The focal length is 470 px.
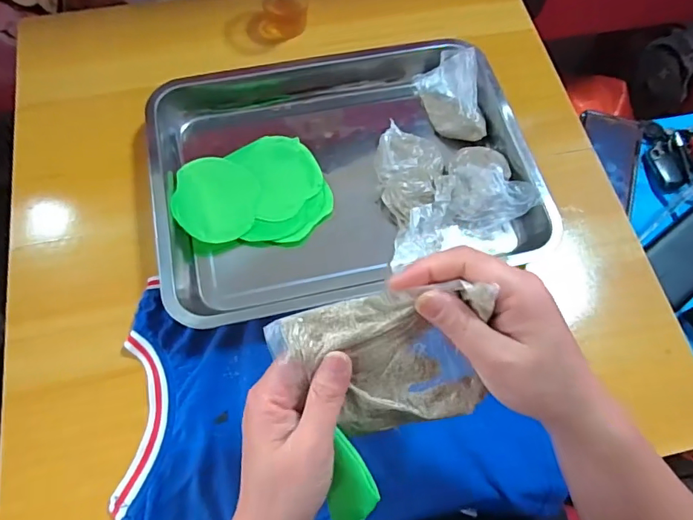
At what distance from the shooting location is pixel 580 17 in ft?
3.974

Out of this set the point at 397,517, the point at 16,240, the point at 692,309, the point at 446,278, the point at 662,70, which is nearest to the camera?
the point at 446,278

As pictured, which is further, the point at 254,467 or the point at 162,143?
the point at 162,143

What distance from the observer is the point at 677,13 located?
1.033m

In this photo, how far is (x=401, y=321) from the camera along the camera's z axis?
0.825 feet

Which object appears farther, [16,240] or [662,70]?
[662,70]

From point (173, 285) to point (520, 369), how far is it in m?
0.282

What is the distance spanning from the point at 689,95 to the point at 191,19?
1027 mm

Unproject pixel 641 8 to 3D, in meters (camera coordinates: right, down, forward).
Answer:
(0.686, -0.586, 1.093)

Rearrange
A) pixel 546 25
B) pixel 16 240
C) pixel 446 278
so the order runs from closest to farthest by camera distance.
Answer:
1. pixel 446 278
2. pixel 16 240
3. pixel 546 25

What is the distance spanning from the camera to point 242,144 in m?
0.503

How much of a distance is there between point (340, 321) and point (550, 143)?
1.306 ft

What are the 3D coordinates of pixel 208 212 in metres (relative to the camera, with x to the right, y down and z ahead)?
(-0.130, -0.045, 0.443)

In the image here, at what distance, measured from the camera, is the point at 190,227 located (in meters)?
0.429

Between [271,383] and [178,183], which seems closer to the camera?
[271,383]

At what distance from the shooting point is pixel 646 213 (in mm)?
606

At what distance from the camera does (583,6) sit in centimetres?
120.1

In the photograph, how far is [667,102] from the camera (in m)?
1.049

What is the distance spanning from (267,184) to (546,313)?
1.027 feet

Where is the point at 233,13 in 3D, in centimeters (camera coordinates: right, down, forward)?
(-14.4, -31.4, 59.9)

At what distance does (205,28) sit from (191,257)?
0.317 meters

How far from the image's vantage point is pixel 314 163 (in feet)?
1.597

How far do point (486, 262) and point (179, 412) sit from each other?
0.944 ft
